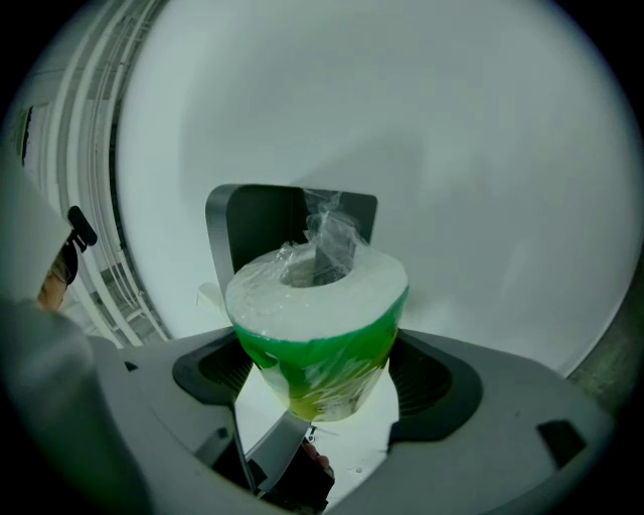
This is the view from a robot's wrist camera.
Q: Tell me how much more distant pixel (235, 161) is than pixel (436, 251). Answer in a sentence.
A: Pixel (235, 161) is 0.025 m farther back.
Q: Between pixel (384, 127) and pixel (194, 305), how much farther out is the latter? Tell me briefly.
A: Just about 0.256 m.
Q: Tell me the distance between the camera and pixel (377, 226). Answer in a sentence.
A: That's 0.139 m.
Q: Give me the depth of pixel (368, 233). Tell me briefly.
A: Roughly 0.143 m from the viewpoint.
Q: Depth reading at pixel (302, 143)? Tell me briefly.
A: Approximately 0.128 m.
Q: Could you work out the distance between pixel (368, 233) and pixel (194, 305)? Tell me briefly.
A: 0.497 m
